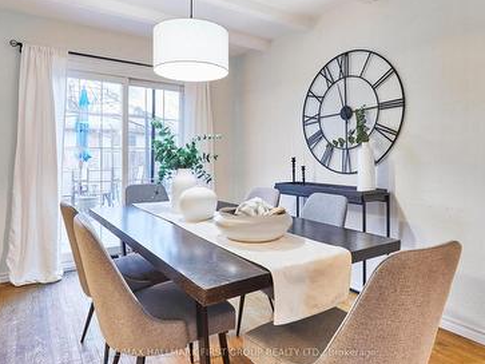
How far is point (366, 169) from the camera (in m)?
2.475
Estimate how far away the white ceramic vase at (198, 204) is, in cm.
192.7
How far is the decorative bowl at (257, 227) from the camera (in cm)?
145.8
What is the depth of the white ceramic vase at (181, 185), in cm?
214.3
